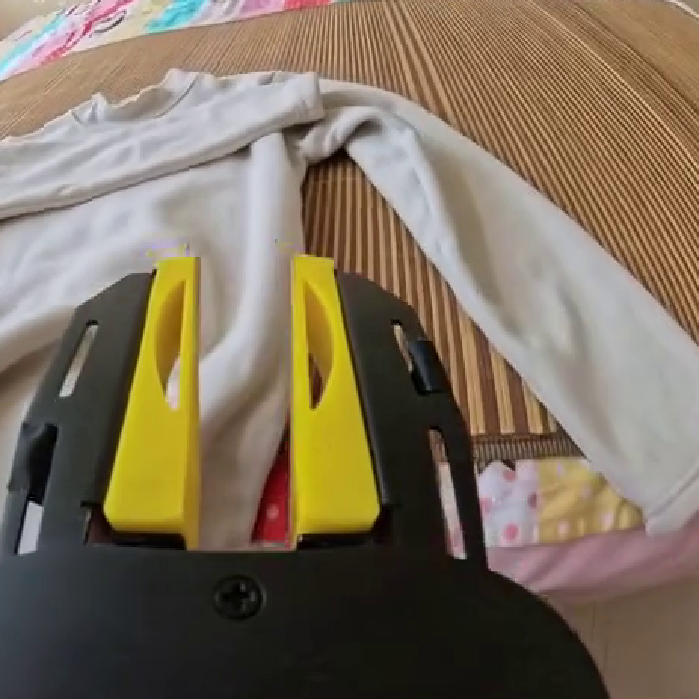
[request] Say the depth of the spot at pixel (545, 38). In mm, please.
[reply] Approximately 534 millimeters
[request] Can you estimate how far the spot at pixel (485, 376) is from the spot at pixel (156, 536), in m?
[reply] Approximately 0.239 meters
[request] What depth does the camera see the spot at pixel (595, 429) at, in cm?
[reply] Approximately 23.6 centimeters
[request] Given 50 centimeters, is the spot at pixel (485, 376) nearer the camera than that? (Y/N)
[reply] Y
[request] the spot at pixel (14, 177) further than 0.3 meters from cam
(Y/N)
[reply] Y
